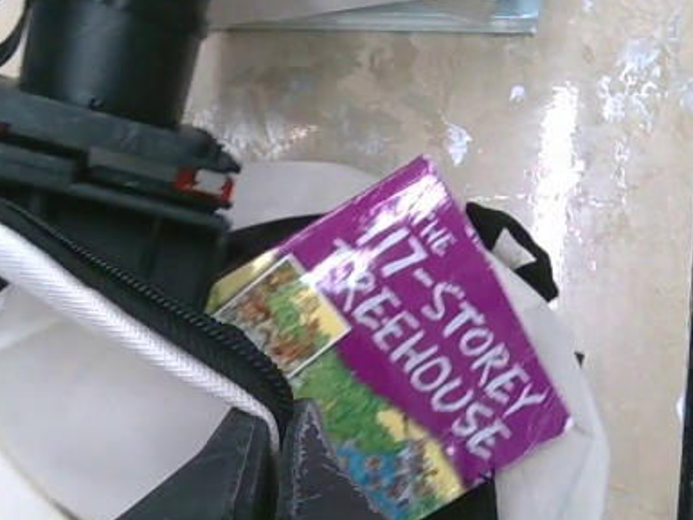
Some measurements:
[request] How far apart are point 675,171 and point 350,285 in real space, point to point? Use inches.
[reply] About 10 in apart.
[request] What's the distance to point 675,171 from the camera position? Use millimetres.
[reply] 417 mm, roughly.
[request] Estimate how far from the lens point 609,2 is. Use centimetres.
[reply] It's 44 cm away.
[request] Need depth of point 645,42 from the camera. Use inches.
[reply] Estimated at 17 in.
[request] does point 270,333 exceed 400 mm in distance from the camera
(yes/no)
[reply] no
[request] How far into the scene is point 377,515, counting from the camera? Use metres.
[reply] Around 0.09 m.
